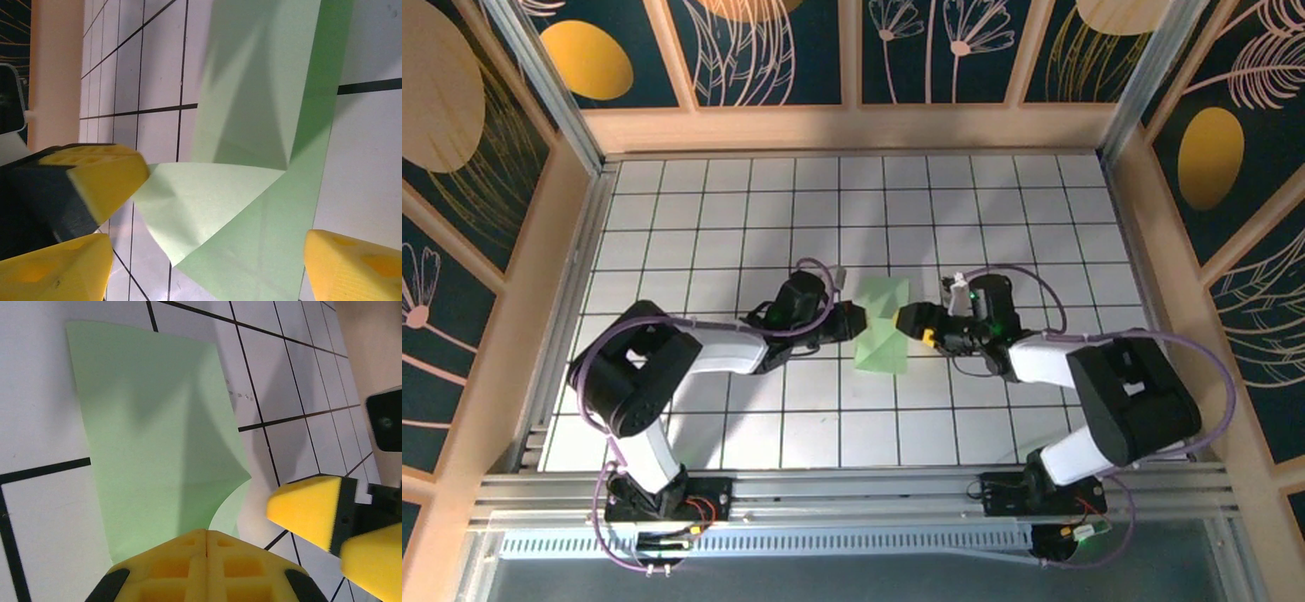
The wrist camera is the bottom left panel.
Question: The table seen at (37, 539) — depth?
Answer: Around 10.0 centimeters.

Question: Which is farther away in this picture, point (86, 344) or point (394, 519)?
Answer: Point (394, 519) is deeper.

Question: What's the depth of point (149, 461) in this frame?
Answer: I'd estimate 14.2 centimeters.

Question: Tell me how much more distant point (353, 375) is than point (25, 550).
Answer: Around 43.0 centimeters, I think.

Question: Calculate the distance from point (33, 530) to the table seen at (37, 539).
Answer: Looks like 0.4 centimeters.

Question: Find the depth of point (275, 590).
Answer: I'd say 5.7 centimeters.

